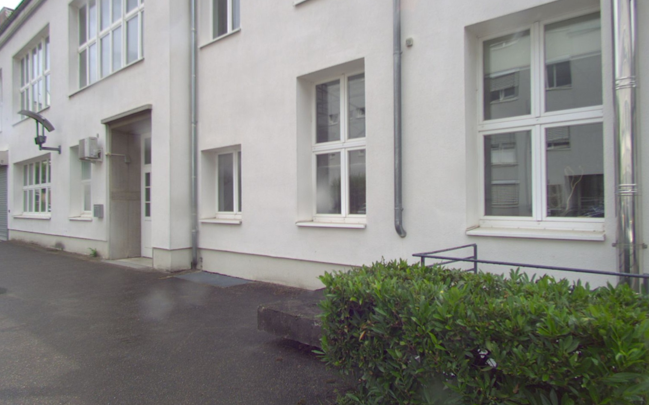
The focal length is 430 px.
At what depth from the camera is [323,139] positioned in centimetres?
728

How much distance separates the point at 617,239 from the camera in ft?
14.2

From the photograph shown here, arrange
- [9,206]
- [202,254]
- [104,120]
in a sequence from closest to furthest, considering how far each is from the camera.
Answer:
1. [202,254]
2. [104,120]
3. [9,206]

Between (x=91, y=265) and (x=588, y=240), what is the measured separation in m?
10.2

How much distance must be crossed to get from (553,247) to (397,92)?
2597mm

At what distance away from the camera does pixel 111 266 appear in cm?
1016

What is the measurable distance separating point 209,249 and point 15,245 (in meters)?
12.0

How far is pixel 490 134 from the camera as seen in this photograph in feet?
17.9

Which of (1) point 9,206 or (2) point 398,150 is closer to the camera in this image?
(2) point 398,150

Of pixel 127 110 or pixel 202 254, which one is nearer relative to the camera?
pixel 202 254

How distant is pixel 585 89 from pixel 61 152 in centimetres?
1349

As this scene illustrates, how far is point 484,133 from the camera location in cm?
550

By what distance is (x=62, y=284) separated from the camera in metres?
12.6

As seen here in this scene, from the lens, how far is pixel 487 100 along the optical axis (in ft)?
18.1

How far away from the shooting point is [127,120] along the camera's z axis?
32.2 feet

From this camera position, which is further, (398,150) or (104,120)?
(104,120)

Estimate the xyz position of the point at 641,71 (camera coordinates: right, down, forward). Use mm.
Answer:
(2847, -1153, 4073)

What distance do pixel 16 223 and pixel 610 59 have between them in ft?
62.8

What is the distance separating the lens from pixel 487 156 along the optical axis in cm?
548

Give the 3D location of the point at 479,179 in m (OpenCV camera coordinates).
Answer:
(1.89, -0.28, 5.41)

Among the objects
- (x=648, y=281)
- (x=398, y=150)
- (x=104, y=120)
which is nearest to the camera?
(x=648, y=281)

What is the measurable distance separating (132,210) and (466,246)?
8.80m

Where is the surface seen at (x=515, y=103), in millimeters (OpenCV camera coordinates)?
(3185, -1621, 7415)
